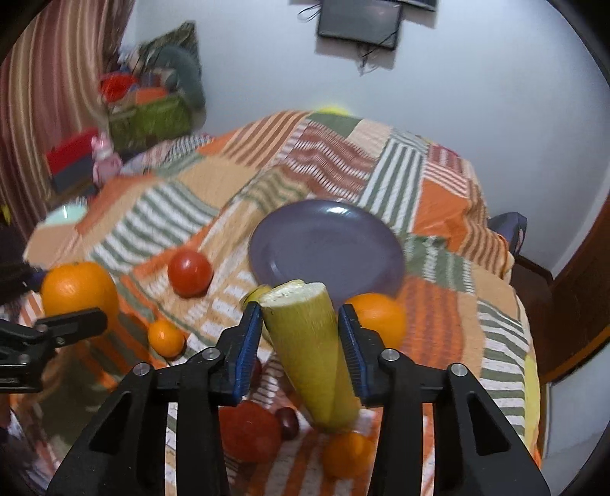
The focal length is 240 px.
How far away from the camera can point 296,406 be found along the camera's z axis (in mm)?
159

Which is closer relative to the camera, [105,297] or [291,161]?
[105,297]

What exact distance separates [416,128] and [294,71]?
2.396 feet

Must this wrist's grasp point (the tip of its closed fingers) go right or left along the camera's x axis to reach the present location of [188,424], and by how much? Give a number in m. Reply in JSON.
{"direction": "left", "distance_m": 0.030}

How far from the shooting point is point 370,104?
3.369 ft

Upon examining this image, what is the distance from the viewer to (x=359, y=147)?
0.477m

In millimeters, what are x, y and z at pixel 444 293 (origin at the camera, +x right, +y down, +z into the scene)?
(187, 52, 257)

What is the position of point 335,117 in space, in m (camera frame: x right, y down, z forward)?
(0.095, -0.342, 0.522)

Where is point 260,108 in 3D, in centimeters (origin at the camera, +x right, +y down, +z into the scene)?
(-23.0, -87.8, 122.5)

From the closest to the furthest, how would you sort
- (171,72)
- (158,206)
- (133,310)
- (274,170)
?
(133,310) → (158,206) → (274,170) → (171,72)

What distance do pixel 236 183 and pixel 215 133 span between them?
1.329 meters

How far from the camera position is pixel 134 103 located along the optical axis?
89.1 cm

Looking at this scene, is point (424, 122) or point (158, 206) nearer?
point (158, 206)

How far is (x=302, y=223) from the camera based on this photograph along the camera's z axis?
1.045ft

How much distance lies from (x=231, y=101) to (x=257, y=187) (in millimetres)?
1283

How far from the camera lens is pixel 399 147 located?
1.650ft

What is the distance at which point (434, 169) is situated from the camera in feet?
1.537

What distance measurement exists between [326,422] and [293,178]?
14.30 inches

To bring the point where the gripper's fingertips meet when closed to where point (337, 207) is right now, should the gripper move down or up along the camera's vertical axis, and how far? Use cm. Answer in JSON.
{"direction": "up", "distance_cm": 10.4}

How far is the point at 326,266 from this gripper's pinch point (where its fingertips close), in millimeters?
153

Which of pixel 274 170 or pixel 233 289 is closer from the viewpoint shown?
pixel 233 289

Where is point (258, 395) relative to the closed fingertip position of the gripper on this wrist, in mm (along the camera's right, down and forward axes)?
(-33, 78, 35)

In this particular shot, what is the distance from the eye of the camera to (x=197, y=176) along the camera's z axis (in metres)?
0.383

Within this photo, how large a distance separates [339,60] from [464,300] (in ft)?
4.096

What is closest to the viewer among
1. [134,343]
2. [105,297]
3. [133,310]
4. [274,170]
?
[105,297]

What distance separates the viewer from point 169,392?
0.061 metres

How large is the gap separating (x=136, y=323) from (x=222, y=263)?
0.387ft
